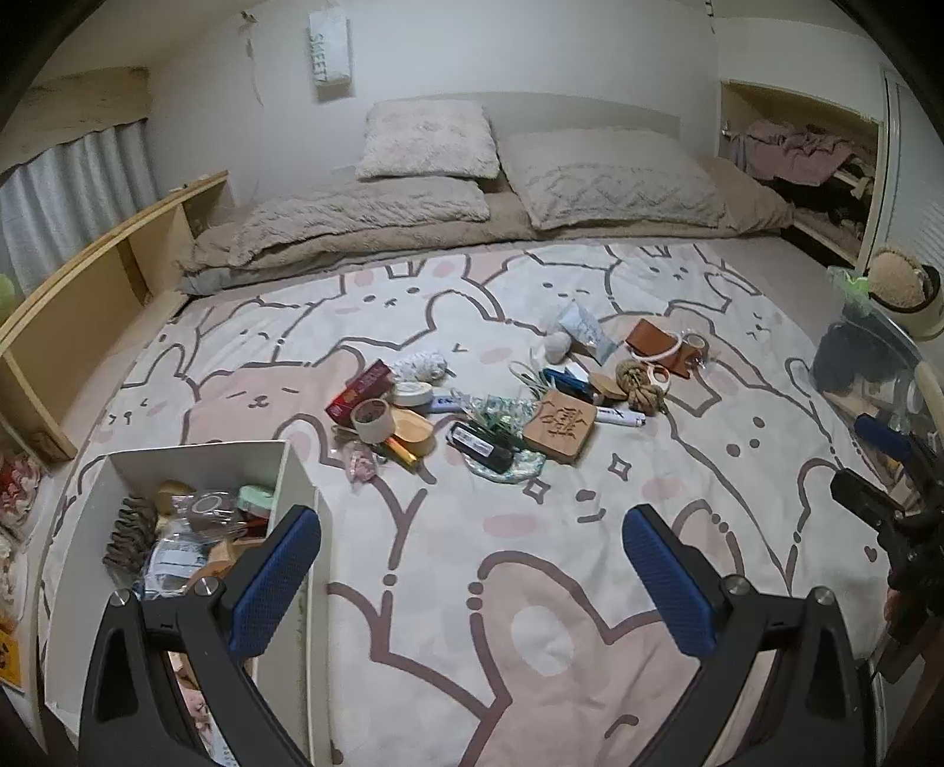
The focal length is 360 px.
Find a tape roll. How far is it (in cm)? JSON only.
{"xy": [372, 419], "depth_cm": 39.2}
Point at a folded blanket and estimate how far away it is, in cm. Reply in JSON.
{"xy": [366, 219], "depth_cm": 76.1}
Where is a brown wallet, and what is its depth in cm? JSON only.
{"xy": [658, 346], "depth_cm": 46.6}
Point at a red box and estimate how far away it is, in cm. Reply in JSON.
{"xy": [360, 387], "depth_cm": 39.5}
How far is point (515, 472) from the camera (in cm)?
35.8
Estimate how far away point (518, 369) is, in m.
0.477
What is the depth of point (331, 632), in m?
0.253
